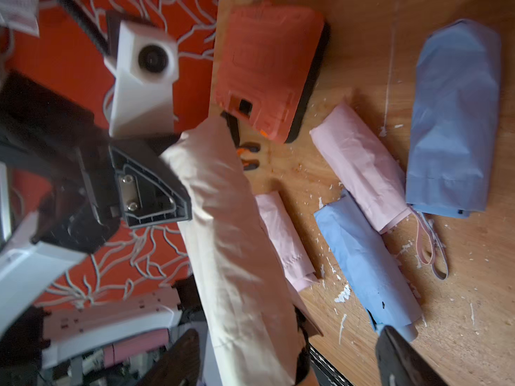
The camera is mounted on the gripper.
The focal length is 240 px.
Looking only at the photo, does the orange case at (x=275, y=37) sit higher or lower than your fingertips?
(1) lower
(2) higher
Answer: 2
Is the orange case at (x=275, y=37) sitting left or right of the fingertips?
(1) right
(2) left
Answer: 2
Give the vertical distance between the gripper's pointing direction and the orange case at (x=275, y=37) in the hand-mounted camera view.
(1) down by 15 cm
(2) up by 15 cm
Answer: 2
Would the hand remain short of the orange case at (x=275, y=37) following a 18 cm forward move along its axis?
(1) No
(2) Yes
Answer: 2
